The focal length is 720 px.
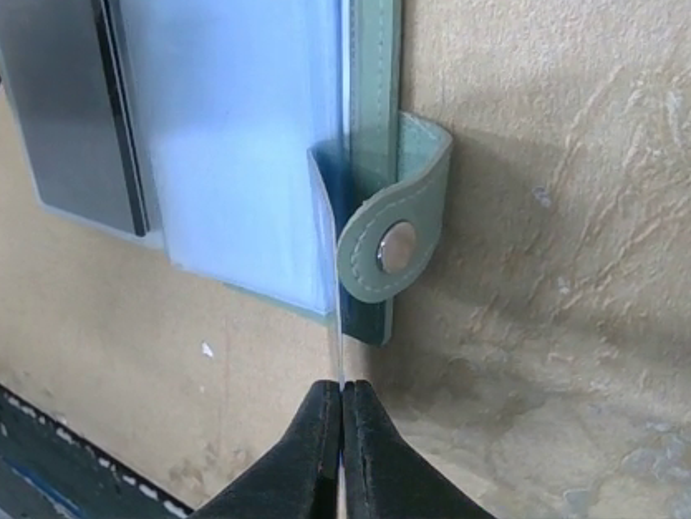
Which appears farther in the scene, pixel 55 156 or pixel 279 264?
pixel 55 156

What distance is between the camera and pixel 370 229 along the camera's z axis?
12.7 centimetres

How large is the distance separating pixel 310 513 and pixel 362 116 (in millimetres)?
101

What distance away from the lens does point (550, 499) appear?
0.18 meters

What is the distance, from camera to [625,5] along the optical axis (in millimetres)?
123

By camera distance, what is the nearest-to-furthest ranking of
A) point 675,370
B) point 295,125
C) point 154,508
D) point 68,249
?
point 675,370 → point 295,125 → point 68,249 → point 154,508

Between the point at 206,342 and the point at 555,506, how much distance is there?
0.13 metres

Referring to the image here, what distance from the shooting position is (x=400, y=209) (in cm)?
13.2

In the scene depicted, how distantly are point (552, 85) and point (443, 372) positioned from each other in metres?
0.08

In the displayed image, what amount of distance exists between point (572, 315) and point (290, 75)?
0.267ft

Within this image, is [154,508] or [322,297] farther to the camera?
[154,508]

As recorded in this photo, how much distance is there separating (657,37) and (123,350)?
9.27 inches

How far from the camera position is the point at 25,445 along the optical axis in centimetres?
42.1

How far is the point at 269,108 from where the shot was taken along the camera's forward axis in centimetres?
17.4

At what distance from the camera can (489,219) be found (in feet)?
0.51

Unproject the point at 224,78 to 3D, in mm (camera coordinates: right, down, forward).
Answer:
(-29, -43, 178)

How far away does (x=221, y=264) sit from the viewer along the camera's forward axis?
210 millimetres

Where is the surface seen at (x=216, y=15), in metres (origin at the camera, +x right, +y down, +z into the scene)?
(-0.030, -0.056, 0.172)

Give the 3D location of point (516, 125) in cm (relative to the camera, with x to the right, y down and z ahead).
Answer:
(3.4, -2.6, 14.4)

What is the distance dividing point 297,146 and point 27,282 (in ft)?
0.69

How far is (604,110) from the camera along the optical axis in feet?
0.43

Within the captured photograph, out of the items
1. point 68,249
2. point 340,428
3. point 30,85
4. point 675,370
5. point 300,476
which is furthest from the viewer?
point 68,249

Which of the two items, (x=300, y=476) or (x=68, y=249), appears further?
(x=68, y=249)
